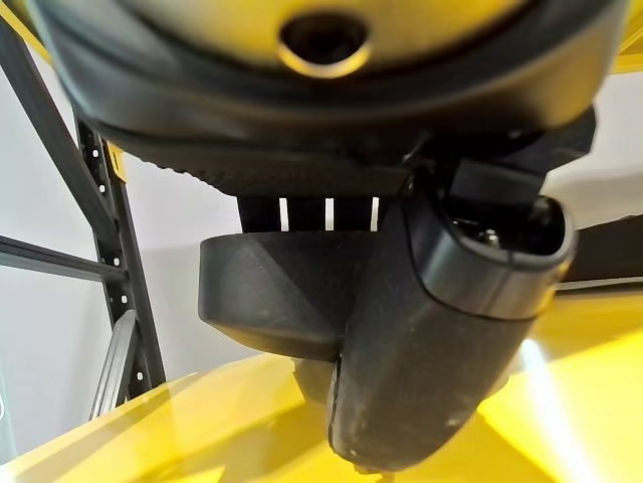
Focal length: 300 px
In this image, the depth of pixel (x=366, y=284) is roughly 8 cm.
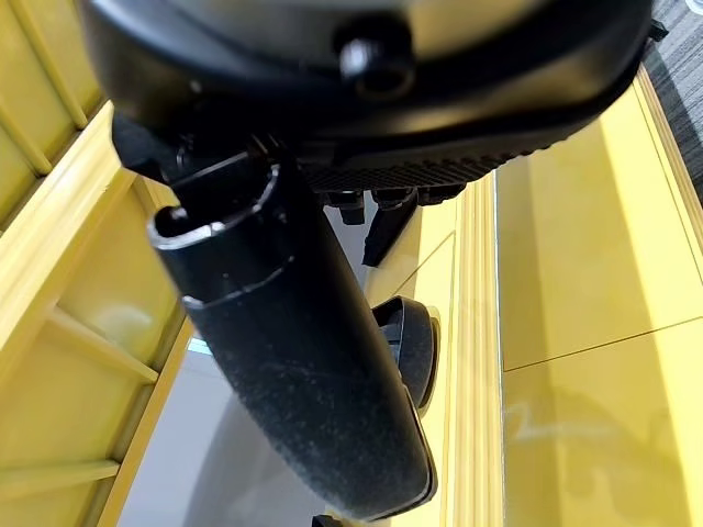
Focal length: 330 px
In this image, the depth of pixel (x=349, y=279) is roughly 7 cm.
